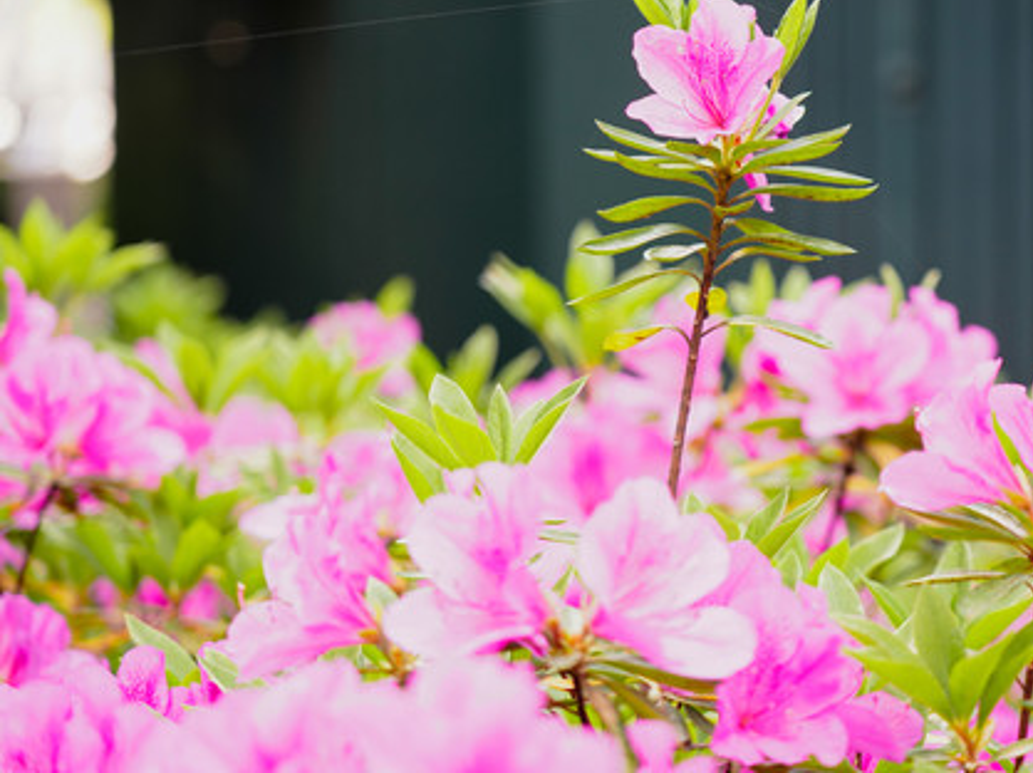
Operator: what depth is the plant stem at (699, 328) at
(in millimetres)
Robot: 839
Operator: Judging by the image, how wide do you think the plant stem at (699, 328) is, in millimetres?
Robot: 5
